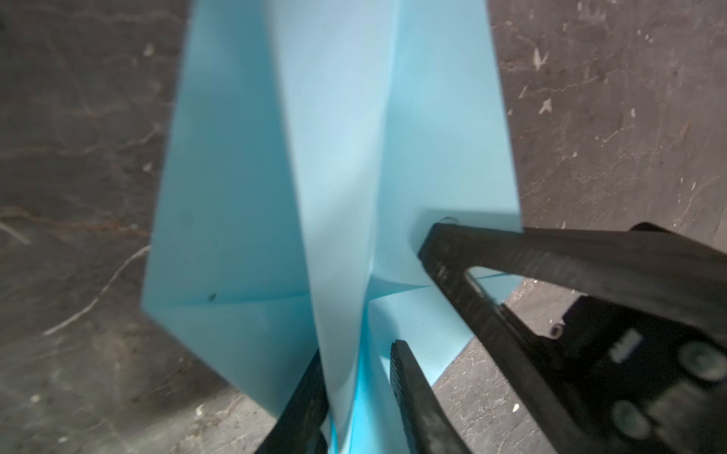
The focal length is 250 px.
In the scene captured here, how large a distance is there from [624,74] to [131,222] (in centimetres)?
28.0

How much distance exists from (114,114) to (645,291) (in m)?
0.134

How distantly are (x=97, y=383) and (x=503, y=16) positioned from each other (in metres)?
0.195

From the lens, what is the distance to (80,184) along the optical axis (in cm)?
6.4

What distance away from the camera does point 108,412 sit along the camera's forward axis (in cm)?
7.6

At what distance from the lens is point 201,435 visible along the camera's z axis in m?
0.090

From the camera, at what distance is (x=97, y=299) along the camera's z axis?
0.229 feet

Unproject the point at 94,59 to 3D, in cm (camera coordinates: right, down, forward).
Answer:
(-6.5, -3.5, 6.1)

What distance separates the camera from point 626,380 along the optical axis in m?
0.067

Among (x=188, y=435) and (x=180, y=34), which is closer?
(x=180, y=34)

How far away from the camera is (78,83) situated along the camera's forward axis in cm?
6.0

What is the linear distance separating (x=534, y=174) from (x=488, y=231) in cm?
9.9

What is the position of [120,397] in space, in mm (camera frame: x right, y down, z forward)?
(-73, 52, 77)

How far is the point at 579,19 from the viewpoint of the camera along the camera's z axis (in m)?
0.140

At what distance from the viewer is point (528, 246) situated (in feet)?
0.229

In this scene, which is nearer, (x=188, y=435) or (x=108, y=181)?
(x=108, y=181)

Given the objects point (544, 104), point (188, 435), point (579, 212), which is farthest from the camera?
point (579, 212)

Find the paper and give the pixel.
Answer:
(337, 157)
